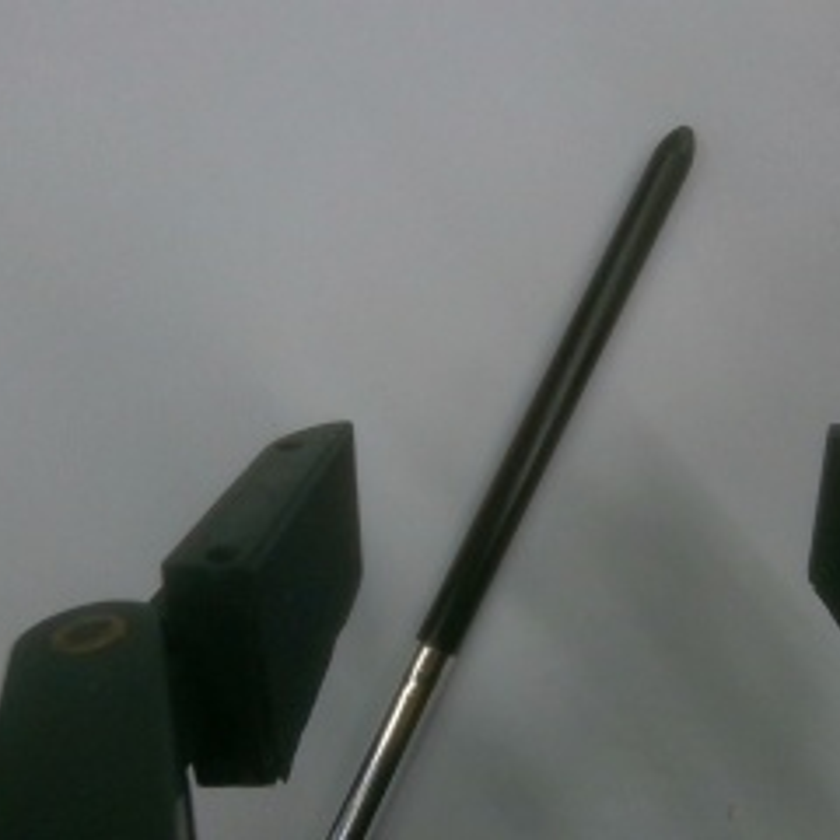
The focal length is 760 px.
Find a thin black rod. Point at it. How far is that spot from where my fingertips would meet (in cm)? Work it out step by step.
Where the fingertips would meet: pixel (576, 478), depth ≈ 11.2 cm
Thin black rod: pixel (551, 407), depth ≈ 13.3 cm
Forward = object depth - fingertip depth = 13.3 - 11.2 = 2.1 cm
Right of the fingertips ≈ -0.3 cm
Down from the fingertips ≈ -1.1 cm
Distance = sqrt(forward^2 + right^2 + down^2) = sqrt(2.1^2 + (-0.3)^2 + (-1.1)^2) = 2.4 cm
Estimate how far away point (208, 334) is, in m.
0.136
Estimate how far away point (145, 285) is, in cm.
13.7
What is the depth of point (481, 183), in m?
0.141
